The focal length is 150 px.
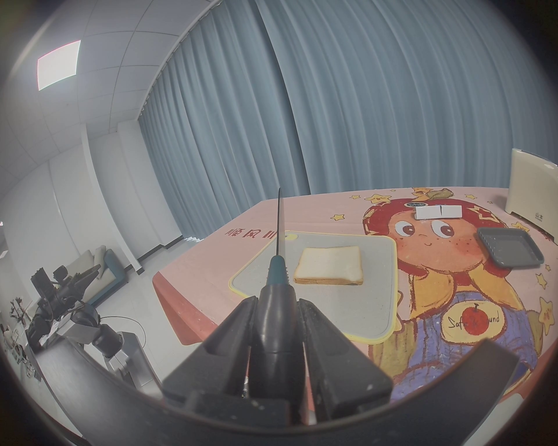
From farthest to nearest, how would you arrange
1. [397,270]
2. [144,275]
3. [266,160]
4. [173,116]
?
[144,275] > [173,116] > [266,160] > [397,270]

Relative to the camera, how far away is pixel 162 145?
191.8cm

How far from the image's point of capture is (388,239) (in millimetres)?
235

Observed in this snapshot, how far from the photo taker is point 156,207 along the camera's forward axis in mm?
2612

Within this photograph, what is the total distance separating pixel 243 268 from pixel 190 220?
264.2 centimetres

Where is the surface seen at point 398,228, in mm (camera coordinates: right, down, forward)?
(245, 11, 258)

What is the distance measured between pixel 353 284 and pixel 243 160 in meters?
1.42

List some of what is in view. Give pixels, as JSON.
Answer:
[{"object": "dark knife", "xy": [280, 233]}, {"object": "small grey plate", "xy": [510, 246]}, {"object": "cream toaster", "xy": [534, 190]}]

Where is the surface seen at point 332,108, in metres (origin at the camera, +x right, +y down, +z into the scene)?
(0.351, -0.745, 0.800)

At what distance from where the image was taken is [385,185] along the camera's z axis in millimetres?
858

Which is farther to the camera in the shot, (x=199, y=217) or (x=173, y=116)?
(x=199, y=217)

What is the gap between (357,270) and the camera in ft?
0.64

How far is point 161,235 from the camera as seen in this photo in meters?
2.74

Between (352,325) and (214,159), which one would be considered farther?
(214,159)

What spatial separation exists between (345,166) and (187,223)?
277.4cm

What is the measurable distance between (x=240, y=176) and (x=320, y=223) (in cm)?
124.4

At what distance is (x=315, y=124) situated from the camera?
35.33 inches

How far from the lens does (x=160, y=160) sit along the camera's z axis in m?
2.12
